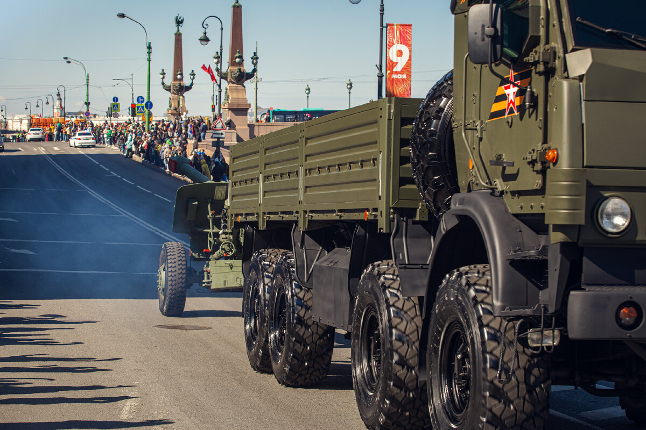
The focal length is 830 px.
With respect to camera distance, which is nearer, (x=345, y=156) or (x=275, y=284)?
(x=345, y=156)

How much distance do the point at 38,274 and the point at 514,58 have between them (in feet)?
61.0

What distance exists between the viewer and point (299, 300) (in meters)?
8.31

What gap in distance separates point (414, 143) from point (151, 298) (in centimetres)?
1240

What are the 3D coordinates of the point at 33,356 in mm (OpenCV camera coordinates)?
(-3519, 1719, 10039)

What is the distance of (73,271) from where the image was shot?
22.1m

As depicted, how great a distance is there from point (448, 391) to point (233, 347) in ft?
20.7

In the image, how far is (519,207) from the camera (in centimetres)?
460

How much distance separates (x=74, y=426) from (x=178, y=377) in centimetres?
224

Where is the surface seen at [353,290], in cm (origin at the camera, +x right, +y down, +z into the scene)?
(27, 67, 727)

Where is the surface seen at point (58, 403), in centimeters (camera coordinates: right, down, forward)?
(-238, 170, 743)

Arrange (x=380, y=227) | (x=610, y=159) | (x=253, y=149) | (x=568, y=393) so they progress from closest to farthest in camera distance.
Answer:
(x=610, y=159)
(x=380, y=227)
(x=568, y=393)
(x=253, y=149)

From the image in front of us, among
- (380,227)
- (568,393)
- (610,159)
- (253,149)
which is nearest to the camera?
(610,159)

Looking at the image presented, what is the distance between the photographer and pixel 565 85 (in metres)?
4.22

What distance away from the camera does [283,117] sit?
75.2 metres

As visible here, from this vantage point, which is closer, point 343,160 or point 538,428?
point 538,428

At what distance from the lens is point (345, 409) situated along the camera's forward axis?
7.41 meters

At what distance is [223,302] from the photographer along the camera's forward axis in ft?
54.7

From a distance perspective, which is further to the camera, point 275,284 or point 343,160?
point 275,284

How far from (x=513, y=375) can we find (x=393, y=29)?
16091 millimetres

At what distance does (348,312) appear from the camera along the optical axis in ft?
23.8

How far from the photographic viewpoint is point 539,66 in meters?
4.47

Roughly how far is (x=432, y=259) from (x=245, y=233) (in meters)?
6.40
